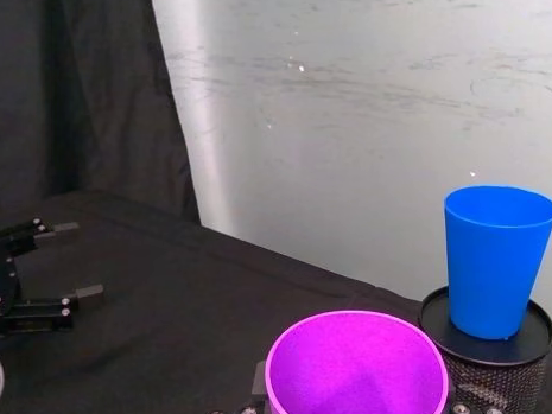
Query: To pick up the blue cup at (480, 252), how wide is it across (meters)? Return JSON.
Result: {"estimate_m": 0.051}
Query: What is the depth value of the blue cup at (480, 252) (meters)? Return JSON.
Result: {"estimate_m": 0.258}
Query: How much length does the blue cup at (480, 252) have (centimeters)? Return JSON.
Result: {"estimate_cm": 9.5}
